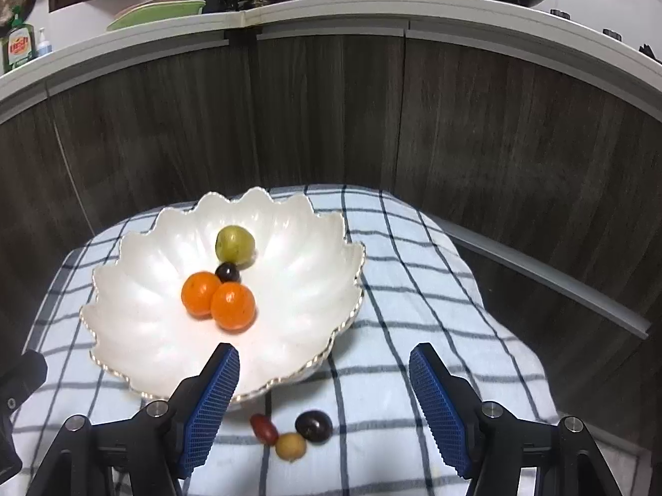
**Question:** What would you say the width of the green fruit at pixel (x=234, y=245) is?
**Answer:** 4.6 centimetres or so.

